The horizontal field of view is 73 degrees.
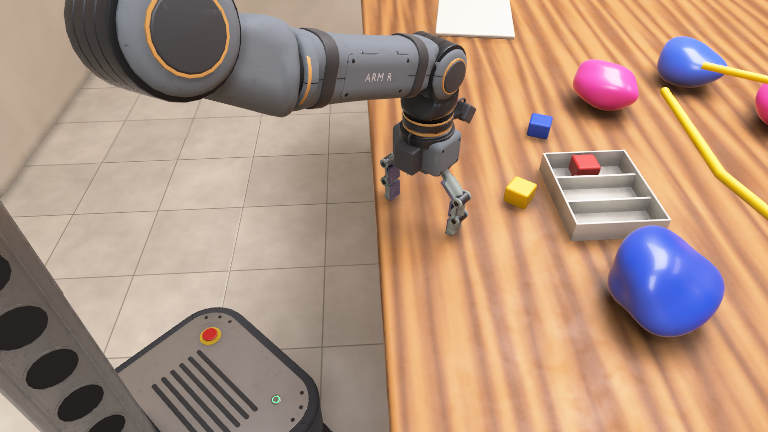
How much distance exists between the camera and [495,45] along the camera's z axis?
1.154m

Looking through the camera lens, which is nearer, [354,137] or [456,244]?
[456,244]

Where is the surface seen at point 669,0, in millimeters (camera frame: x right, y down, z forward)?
(734, -554, 1335)

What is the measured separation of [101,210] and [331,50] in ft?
5.643

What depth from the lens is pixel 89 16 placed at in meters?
0.318

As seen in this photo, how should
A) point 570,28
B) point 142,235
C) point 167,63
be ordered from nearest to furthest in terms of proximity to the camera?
point 167,63 < point 570,28 < point 142,235

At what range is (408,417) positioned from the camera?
0.535 m

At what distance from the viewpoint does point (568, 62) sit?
3.588ft

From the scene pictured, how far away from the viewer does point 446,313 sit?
0.629m

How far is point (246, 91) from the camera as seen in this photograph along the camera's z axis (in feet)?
1.295

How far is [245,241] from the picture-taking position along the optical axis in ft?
5.728

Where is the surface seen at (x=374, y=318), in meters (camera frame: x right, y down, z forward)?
(-0.028, 0.299, 1.516)

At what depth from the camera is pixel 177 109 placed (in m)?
2.351

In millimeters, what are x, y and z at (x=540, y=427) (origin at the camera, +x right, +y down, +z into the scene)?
(158, 214, 526)

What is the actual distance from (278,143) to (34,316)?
162.1 cm

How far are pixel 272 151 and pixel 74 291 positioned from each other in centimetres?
87.2

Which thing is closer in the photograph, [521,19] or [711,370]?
[711,370]

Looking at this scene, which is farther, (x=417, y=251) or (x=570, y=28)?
(x=570, y=28)

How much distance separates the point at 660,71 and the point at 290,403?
0.987m

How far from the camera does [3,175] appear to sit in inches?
76.15

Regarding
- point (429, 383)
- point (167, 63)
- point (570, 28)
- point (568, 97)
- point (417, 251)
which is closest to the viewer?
point (167, 63)

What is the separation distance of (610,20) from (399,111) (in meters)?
0.652

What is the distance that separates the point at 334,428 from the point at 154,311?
66.0 centimetres
